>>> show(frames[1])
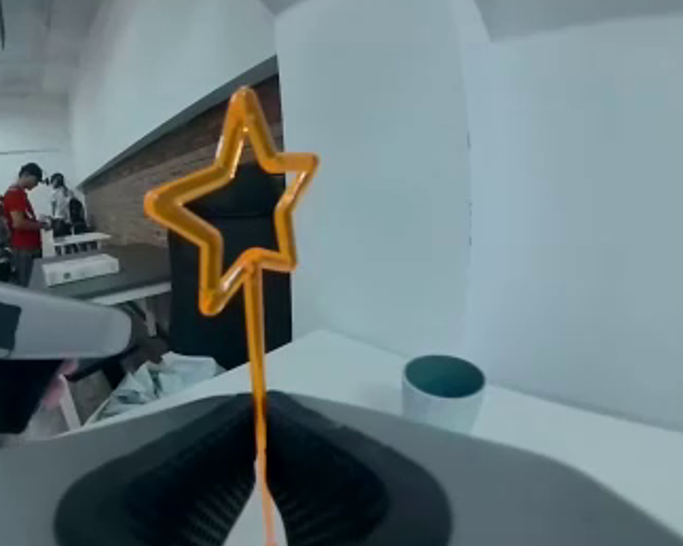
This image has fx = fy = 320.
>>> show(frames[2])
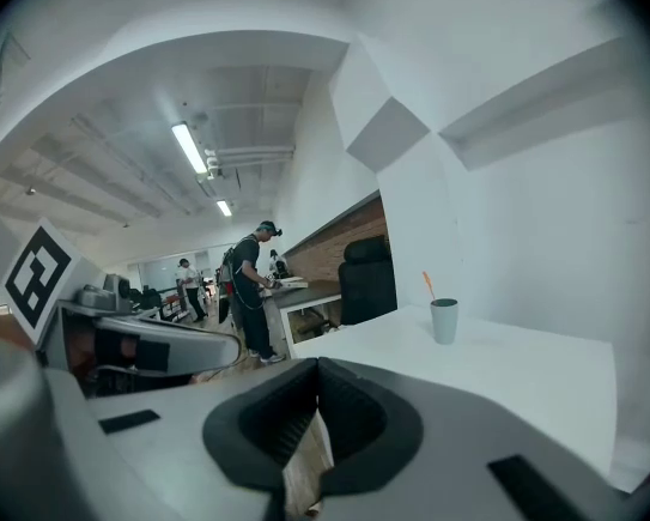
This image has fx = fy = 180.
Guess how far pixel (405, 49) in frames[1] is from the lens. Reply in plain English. From the lens, pixel (405, 49) in frames[1] is about 438mm away.
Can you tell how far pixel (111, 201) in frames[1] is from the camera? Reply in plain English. The picture puts pixel (111, 201) in frames[1] at a depth of 2717mm.
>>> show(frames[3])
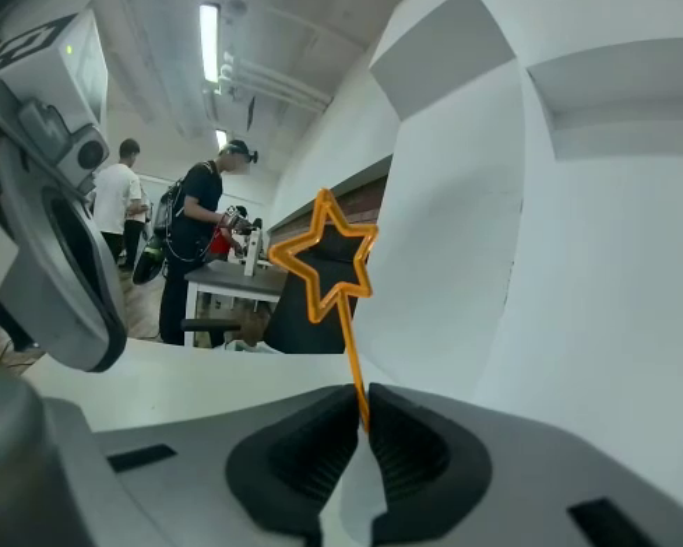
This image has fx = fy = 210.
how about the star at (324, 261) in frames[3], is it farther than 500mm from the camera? Yes
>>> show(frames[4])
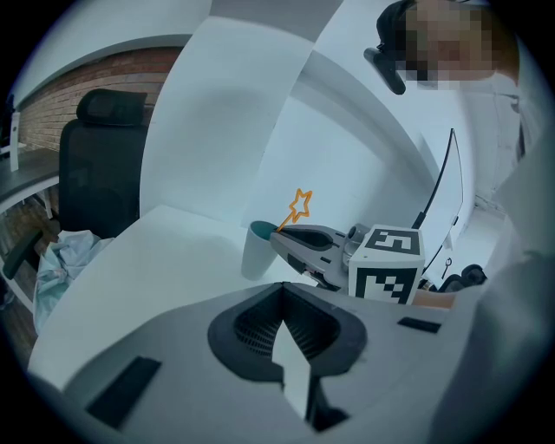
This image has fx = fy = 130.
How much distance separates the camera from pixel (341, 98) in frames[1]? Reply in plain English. Pixel (341, 98) in frames[1] has a depth from the camera of 536mm.
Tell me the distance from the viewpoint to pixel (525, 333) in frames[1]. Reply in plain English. The depth of pixel (525, 333) in frames[1] is 590mm.
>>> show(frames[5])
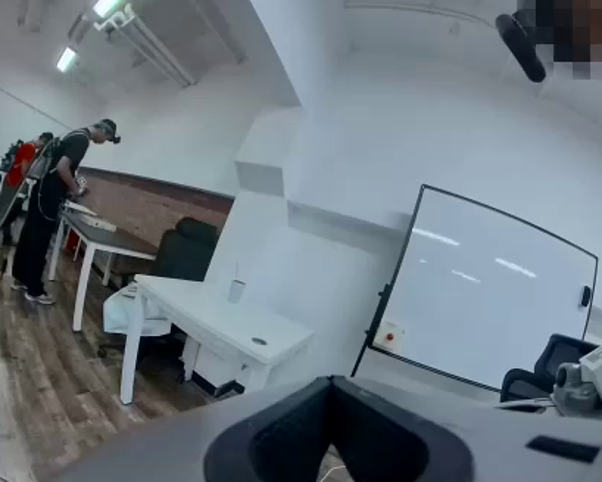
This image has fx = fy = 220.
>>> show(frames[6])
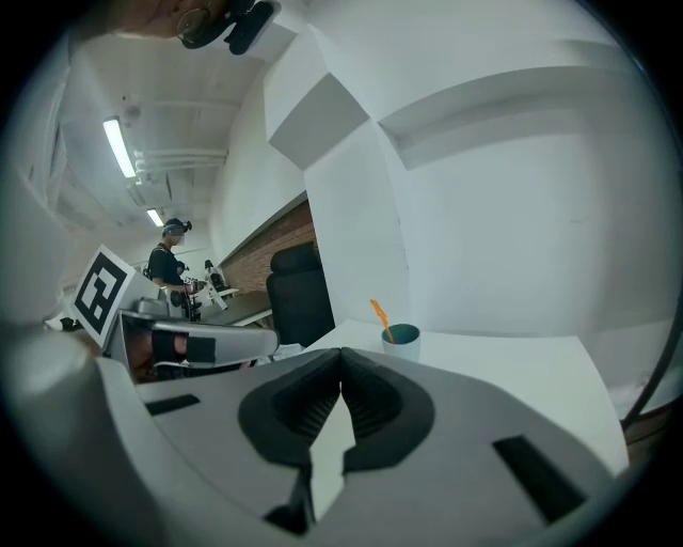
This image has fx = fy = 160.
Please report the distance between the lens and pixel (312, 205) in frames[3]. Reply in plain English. Looking through the camera, pixel (312, 205) in frames[3] is about 1771mm away.
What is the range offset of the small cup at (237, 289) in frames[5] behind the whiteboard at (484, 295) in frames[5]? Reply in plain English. Relative to the camera, the small cup at (237, 289) in frames[5] is deeper than the whiteboard at (484, 295) in frames[5] by 343mm.
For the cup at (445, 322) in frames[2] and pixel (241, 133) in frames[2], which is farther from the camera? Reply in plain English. Of the two, the cup at (445, 322) in frames[2] and pixel (241, 133) in frames[2], the farther is pixel (241, 133) in frames[2].
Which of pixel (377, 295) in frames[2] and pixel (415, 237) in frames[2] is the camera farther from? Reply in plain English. Between pixel (377, 295) in frames[2] and pixel (415, 237) in frames[2], the object deeper in the scene is pixel (377, 295) in frames[2].
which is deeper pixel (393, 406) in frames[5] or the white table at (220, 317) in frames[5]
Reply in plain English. Checking pixel (393, 406) in frames[5] against the white table at (220, 317) in frames[5], the farther from the camera turns out to be the white table at (220, 317) in frames[5].
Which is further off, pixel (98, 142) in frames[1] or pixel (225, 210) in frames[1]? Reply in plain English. Comparing pixel (98, 142) in frames[1] with pixel (225, 210) in frames[1], the object at greater depth is pixel (98, 142) in frames[1].
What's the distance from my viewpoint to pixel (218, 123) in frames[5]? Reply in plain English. The depth at pixel (218, 123) in frames[5] is 2080mm.
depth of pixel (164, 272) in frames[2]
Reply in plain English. The picture puts pixel (164, 272) in frames[2] at a depth of 4025mm.
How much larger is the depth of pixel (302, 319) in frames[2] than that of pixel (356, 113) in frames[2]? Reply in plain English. Relative to the camera, pixel (302, 319) in frames[2] is deeper than pixel (356, 113) in frames[2] by 2426mm.
